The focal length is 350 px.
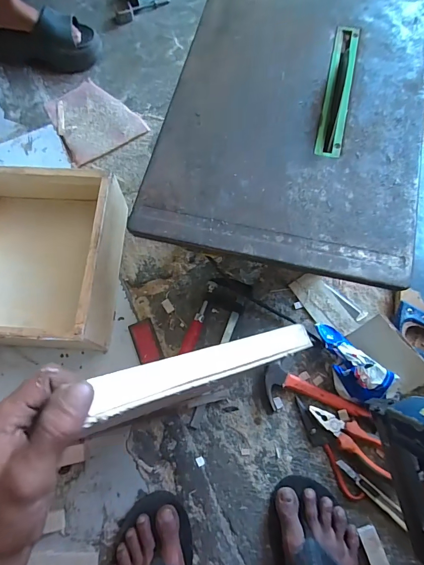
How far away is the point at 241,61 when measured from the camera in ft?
1.599

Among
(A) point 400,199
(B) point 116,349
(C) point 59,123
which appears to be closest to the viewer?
(A) point 400,199

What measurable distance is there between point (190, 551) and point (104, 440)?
200 millimetres

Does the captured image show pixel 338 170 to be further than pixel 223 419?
No

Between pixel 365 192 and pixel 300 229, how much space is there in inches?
3.65

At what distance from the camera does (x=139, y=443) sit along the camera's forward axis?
56.2cm

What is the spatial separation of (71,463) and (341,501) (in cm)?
41.3

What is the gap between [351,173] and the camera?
42.6cm

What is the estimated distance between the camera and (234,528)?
52.3 centimetres

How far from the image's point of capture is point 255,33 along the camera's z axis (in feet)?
1.639

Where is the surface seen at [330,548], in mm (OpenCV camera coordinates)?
(163, 366, 481)

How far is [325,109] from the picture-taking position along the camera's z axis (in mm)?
460

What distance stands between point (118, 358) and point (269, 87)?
48.3cm

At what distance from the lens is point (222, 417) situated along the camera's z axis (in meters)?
0.574

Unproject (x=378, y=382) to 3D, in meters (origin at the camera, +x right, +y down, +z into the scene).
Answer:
(0.252, 0.151, 0.528)

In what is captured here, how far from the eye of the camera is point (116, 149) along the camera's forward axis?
750mm

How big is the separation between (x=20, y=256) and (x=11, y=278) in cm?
4.6

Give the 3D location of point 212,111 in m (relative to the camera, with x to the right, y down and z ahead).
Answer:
(0.000, -0.230, 0.468)

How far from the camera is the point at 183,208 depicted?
0.425 m

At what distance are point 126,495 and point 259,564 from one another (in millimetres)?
218

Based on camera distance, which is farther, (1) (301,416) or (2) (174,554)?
(1) (301,416)

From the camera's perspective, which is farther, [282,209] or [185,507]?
[185,507]

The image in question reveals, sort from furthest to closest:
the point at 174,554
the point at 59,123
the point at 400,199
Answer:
the point at 59,123 → the point at 174,554 → the point at 400,199
